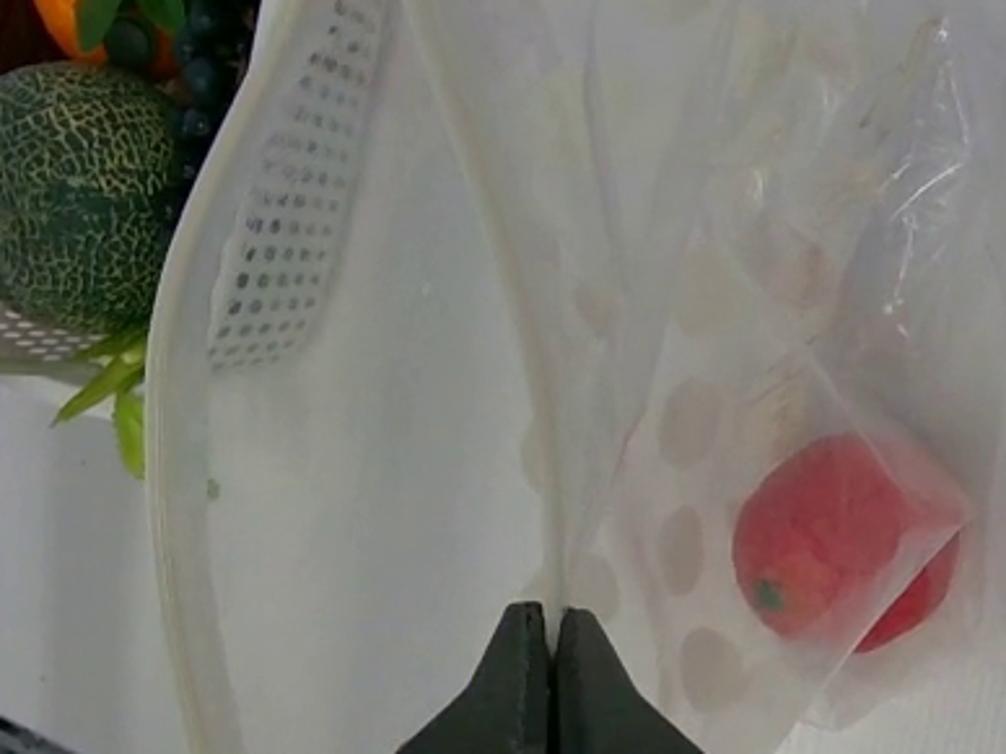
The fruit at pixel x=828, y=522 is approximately 7 cm in width.
